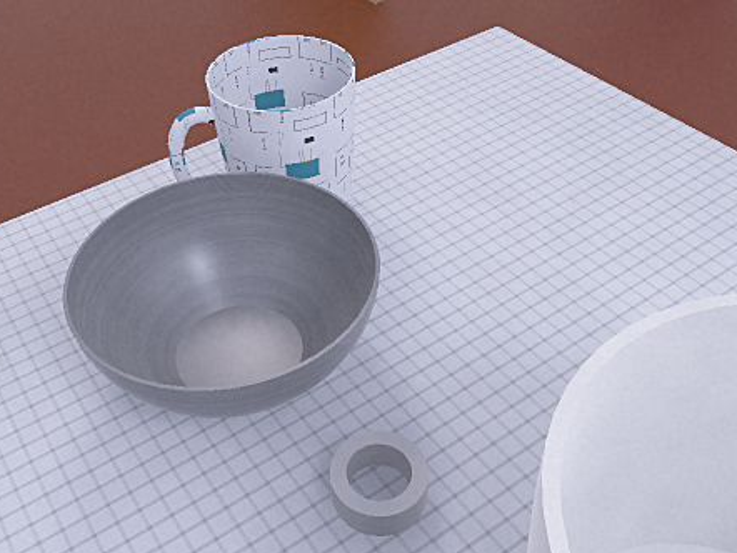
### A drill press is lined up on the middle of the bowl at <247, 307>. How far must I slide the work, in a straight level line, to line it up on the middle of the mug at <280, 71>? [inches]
5.6

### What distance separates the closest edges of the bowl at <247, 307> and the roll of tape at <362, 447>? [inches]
1.2

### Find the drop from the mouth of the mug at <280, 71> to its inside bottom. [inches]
4.1

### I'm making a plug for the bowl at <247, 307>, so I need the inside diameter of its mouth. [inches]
6.3

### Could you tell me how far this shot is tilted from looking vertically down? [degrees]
46

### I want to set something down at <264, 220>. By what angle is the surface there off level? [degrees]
63

